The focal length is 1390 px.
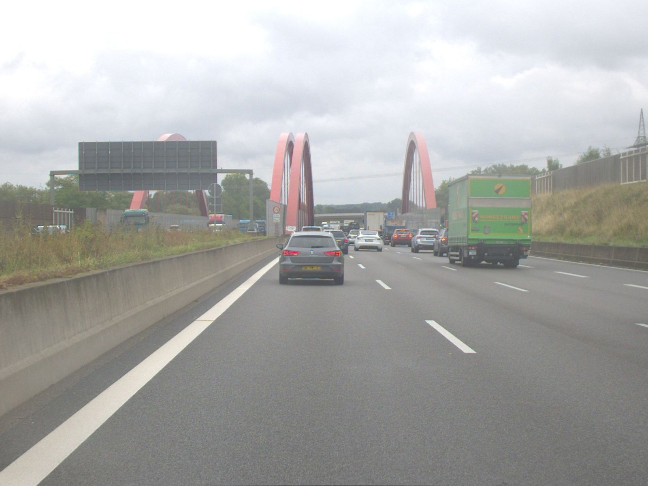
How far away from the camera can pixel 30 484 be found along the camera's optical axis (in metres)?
8.20

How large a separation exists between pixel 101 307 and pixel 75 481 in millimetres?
7690

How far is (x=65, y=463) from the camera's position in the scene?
887 centimetres

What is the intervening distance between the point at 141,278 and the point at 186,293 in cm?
549

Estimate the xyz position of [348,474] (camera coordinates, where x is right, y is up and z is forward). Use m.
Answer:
(0.15, -1.43, 8.62)

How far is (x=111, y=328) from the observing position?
16.3 m

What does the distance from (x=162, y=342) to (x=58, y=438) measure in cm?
805

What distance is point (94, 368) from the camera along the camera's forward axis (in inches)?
572

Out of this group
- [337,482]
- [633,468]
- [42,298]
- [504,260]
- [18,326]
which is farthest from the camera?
[504,260]

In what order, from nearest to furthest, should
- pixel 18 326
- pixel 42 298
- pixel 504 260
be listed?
pixel 18 326
pixel 42 298
pixel 504 260

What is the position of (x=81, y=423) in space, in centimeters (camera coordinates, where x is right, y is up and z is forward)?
(-185, -136, 1058)

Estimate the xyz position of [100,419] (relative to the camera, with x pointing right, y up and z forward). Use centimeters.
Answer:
(-175, -137, 1086)

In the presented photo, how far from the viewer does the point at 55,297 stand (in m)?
13.4

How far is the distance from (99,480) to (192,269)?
18462mm

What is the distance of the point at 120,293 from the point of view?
1737 centimetres

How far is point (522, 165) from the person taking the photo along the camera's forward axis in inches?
2150

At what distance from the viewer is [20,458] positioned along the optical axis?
29.5 ft

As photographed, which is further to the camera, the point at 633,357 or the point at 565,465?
the point at 633,357

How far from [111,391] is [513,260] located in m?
45.8

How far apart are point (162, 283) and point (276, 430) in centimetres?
1175

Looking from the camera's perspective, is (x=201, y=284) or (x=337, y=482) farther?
(x=201, y=284)

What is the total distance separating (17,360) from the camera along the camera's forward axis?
451 inches

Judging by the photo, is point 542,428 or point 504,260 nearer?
point 542,428
